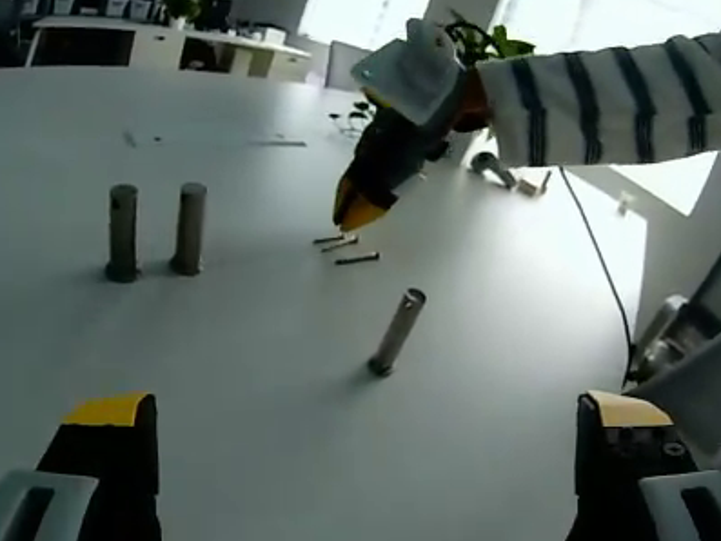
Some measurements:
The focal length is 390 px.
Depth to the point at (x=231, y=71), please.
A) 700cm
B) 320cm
B
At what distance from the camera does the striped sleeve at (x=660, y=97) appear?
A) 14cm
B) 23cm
B
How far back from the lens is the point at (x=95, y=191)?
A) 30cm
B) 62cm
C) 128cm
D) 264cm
A
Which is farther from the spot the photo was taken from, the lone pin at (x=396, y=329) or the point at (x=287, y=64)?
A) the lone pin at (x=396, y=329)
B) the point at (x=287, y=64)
B
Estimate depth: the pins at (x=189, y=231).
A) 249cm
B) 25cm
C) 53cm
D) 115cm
B
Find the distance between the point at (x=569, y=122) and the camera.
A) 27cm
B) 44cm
A
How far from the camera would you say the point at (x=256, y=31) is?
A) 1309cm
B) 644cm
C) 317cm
C
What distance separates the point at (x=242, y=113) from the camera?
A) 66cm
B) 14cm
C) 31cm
A
